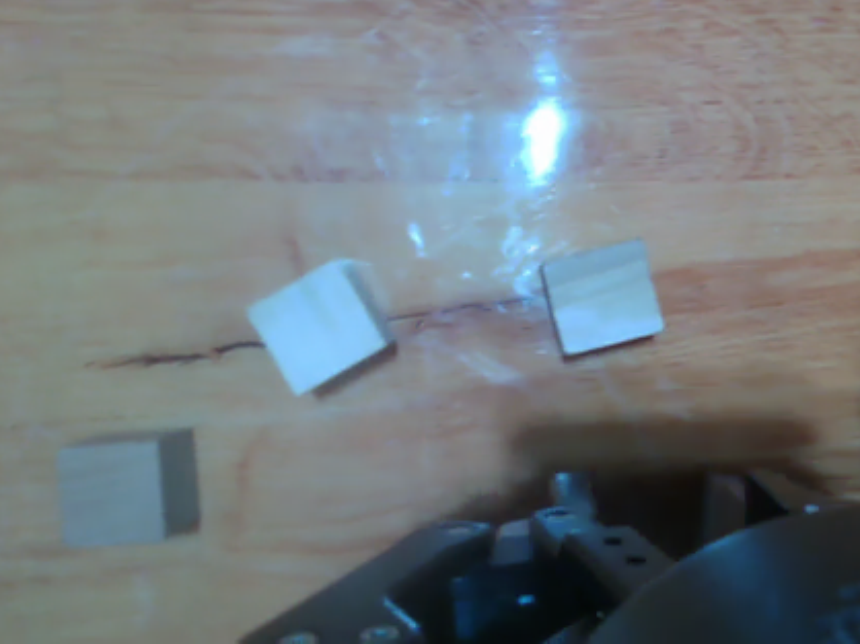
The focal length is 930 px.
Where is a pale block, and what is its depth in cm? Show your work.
Position in the image: (317, 322)
Edges: (301, 279), (351, 367)
Size in pixels = √((351 − 301)² + (367 − 279)²) = 101 px
True size ≈ 2.9 cm
Distance from the camera = focal length × true size / size in pixels = 930 × 2.9 / 101 = 26.7 cm
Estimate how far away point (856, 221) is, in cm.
29.7
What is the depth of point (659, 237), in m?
0.297
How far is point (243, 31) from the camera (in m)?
0.297
